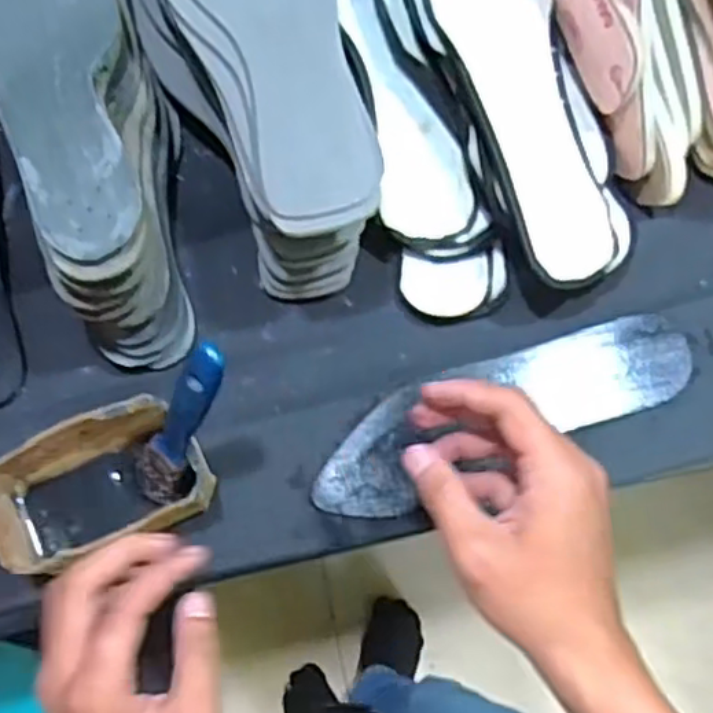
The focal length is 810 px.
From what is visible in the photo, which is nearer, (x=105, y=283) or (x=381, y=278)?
(x=105, y=283)

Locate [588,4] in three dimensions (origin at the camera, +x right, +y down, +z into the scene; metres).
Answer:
(0.126, -0.193, 0.507)

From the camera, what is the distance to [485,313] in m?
0.55

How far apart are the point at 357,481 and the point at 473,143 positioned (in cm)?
21.4

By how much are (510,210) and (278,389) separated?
0.17 m

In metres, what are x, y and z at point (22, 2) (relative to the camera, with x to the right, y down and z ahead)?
(-0.196, -0.206, 0.487)

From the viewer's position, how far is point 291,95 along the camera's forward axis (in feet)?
1.52

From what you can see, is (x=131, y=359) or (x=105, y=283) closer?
(x=105, y=283)

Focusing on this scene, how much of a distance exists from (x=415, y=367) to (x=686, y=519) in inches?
41.04

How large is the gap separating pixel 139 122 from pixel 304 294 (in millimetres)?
150

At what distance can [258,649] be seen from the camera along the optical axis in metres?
1.30

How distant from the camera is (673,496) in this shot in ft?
4.67

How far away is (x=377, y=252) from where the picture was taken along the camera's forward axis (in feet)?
1.81

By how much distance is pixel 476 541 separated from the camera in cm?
37.4

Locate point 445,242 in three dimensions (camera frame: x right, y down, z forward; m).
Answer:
(0.053, -0.069, 0.532)

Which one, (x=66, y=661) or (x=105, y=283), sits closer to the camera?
(x=66, y=661)

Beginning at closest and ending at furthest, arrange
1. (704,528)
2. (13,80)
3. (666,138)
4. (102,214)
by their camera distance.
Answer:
(102,214)
(13,80)
(666,138)
(704,528)

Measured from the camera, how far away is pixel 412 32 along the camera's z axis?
522 millimetres

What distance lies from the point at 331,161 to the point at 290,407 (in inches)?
6.20

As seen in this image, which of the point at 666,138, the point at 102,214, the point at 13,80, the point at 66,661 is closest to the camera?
the point at 66,661

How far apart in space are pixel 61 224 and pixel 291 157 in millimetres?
127

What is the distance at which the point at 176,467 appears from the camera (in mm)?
460

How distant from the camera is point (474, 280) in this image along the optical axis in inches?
21.35
